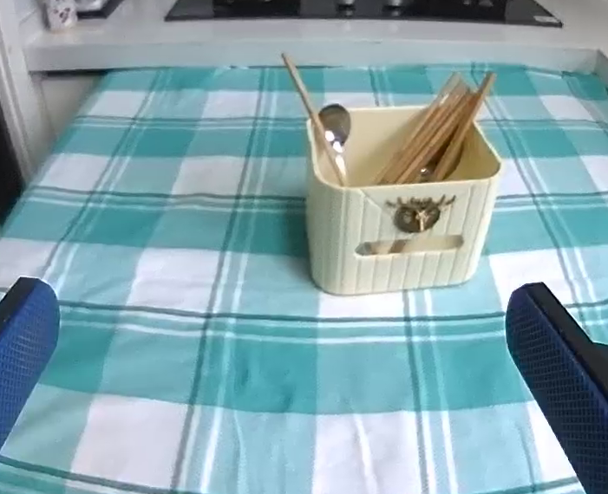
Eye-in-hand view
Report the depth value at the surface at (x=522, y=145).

Seen from the camera, the surface at (x=522, y=145) lies at a depth of 67.3 centimeters.

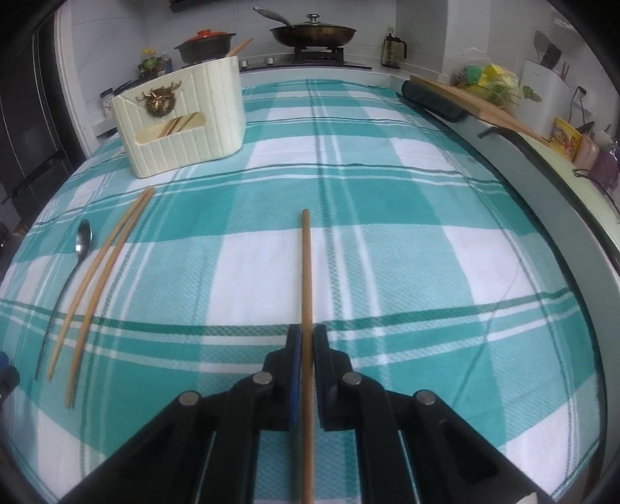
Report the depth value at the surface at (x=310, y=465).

Seen from the camera, the surface at (x=310, y=465) lies at a depth of 8.2 centimeters.

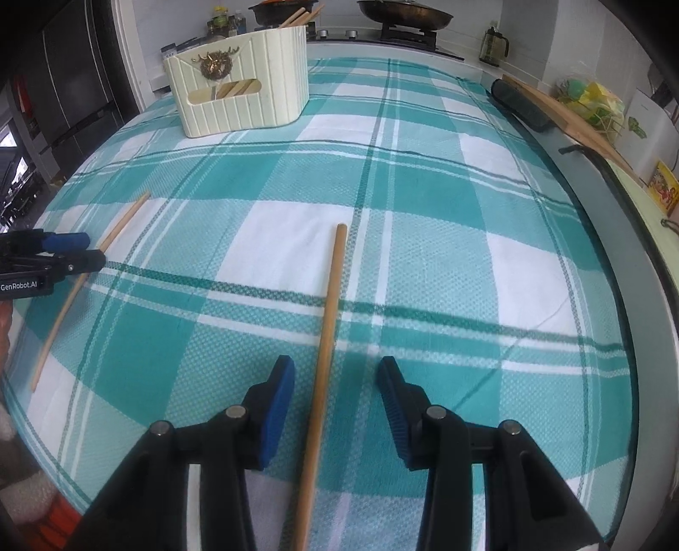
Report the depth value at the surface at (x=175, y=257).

Seen from the camera, the surface at (x=175, y=257) lies at a depth of 16.0 centimeters.

